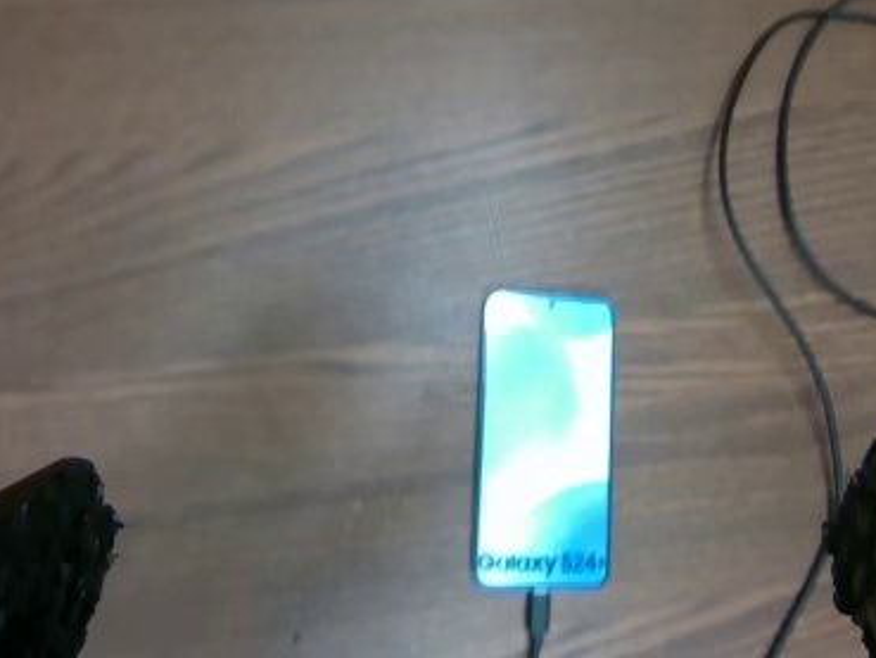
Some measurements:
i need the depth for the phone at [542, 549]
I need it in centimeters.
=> The phone at [542, 549] sits about 41.9 cm away.
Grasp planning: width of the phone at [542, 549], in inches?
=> I'd say 2.9 in.
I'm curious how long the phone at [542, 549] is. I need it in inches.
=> Maybe 6.3 in.
